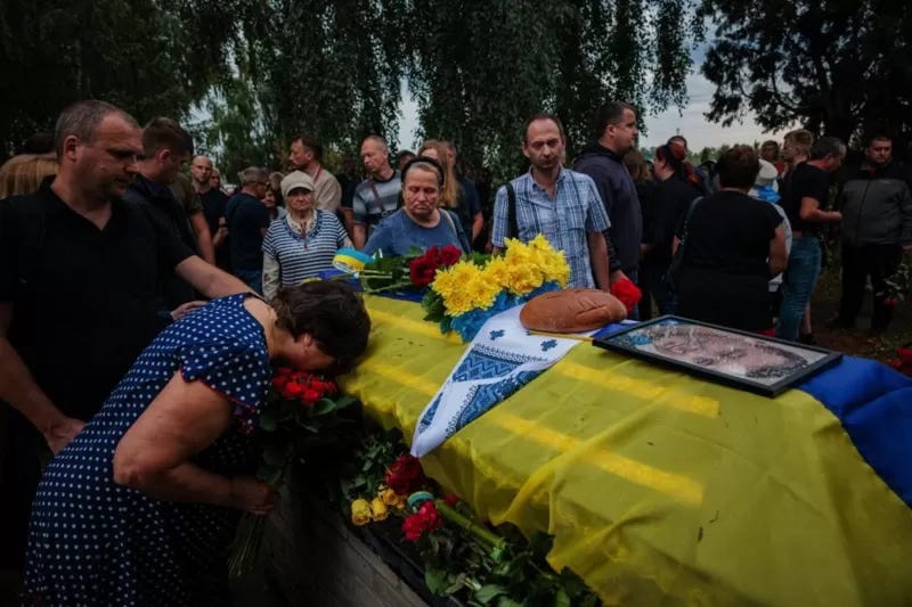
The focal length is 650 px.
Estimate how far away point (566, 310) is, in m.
1.909
